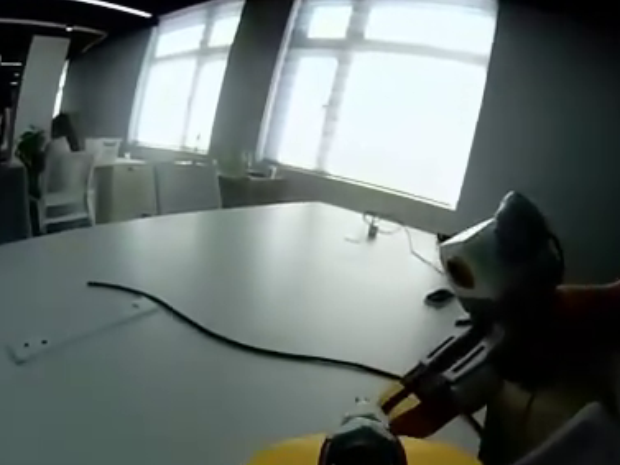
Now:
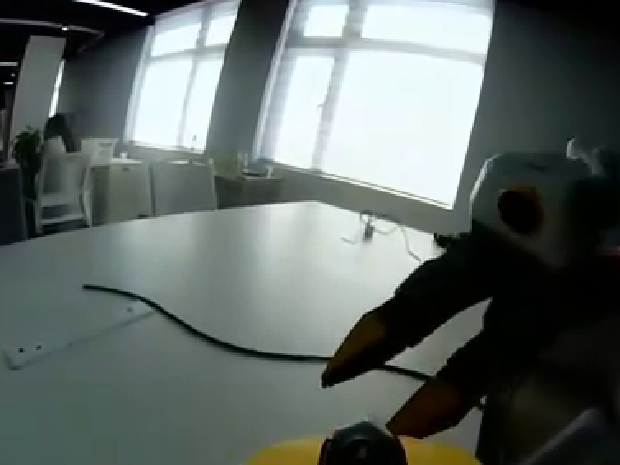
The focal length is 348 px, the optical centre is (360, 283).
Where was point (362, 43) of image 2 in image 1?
[366, 45]
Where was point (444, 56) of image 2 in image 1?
[447, 58]
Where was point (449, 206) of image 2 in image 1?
[452, 206]
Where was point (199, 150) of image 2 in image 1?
[203, 150]
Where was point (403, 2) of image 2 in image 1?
[407, 4]
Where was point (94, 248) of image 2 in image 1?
[98, 246]
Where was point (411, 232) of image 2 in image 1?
[415, 232]
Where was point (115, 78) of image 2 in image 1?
[119, 78]
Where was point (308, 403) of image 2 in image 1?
[310, 403]
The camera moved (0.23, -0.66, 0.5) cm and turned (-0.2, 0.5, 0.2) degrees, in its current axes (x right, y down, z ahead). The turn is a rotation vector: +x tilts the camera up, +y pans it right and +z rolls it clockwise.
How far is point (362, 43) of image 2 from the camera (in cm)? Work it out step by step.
Same point in image 1: (366, 45)
Lens distortion: too large to triangulate
Estimated depth ≈ 227.4 cm
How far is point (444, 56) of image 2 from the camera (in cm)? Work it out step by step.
Same point in image 1: (447, 58)
Lens distortion: too large to triangulate
Estimated depth ≈ 206.0 cm
